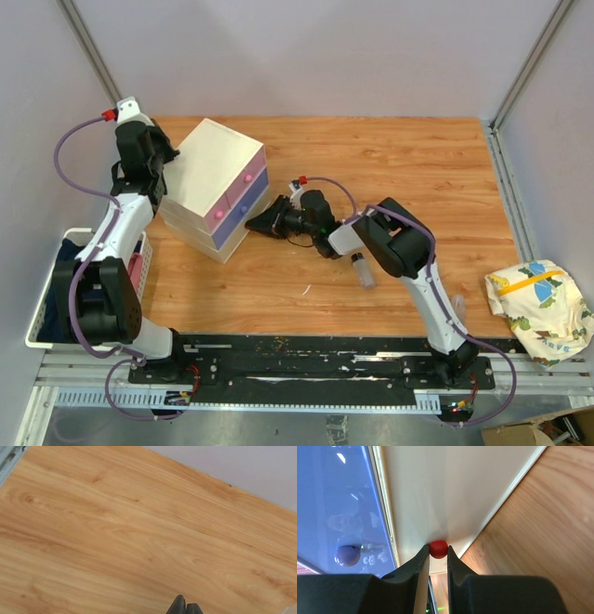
What's the z-distance of the spot at pixel column 194, row 585 from the camera?
Options: 24.0 cm | 14.3 cm | 67.0 cm | 40.1 cm
=> 40.1 cm
What's the z-distance of the spot at pixel column 96, row 547 from the camera?
Options: 40.4 cm | 66.9 cm | 110.7 cm | 183.4 cm
=> 40.4 cm
What's the z-distance of the spot at pixel column 36, row 531 from the camera?
Options: 40.1 cm | 16.6 cm | 25.8 cm | 62.3 cm
=> 40.1 cm
What's the z-distance of the spot at pixel column 204, row 577 from the camera?
Options: 61.5 cm | 18.1 cm | 27.2 cm | 40.9 cm
=> 40.9 cm
What's the z-distance of the spot at pixel column 64, row 554 from the camera?
Options: 20.4 cm | 39.2 cm | 10.6 cm
=> 39.2 cm
What's the z-distance of the spot at pixel column 202, row 524 from the camera?
Options: 44.9 cm | 21.3 cm
=> 44.9 cm
